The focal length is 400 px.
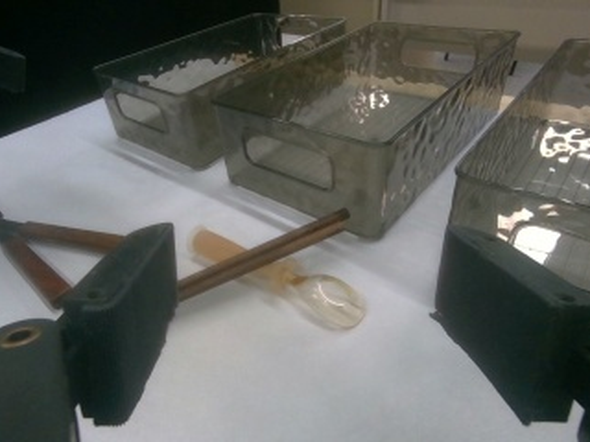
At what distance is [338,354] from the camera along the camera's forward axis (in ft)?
0.71

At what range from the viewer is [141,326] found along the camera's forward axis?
7.5 cm

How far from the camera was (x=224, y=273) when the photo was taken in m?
0.24

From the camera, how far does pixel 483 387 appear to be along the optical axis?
198 millimetres

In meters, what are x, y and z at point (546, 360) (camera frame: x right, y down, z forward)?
(0.039, 0.022, 0.064)

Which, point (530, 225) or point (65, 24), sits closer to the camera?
point (530, 225)

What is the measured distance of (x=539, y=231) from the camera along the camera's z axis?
0.21 meters

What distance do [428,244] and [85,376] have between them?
0.814 ft

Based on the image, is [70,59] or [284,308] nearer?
[284,308]

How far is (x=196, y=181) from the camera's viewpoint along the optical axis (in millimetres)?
363

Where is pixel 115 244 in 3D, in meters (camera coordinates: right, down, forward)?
(-0.133, 0.017, 0.287)

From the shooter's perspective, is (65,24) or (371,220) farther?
(65,24)

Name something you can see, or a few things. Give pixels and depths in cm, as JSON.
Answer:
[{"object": "wooden-handled dark-bladed knife", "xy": [32, 227], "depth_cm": 30.6}, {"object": "wooden-handled metal fork", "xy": [10, 242], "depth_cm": 29.9}]

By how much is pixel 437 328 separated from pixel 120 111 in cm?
36.2

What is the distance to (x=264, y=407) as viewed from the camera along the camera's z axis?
0.641 feet

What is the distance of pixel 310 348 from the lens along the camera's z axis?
0.721 ft

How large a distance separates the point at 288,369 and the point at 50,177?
1.056ft

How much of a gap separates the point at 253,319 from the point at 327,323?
0.142 feet
